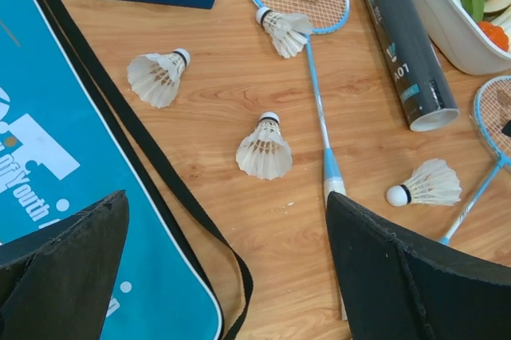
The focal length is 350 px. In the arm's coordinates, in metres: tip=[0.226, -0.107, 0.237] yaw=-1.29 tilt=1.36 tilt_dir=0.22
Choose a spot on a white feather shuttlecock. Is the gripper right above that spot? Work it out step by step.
White feather shuttlecock: at (431, 188)
Going straight down, the gripper lands at: (174, 269)
Error right in the image ~ 0.315 m
Error up in the image ~ 0.108 m
Image right, in the arm's axes = (cos(yaw), sin(yaw)) = (cos(-1.29), sin(-1.29)) = (0.277, -0.961)
Image up, in the arm's axes = (-sin(yaw), cos(yaw)) = (0.961, 0.277)
Move = error right * image right + error up * image up = 0.315 * (0.277, -0.961) + 0.108 * (0.961, 0.277) = (0.191, -0.273) m
Goal = tip + move = (0.226, -0.107) + (0.191, -0.273) = (0.417, -0.380) m
Distance to move = sqrt(0.191**2 + (-0.273)**2) = 0.333 m
Lined up (within 0.02 m)? 0.333 >= 0.02, so no
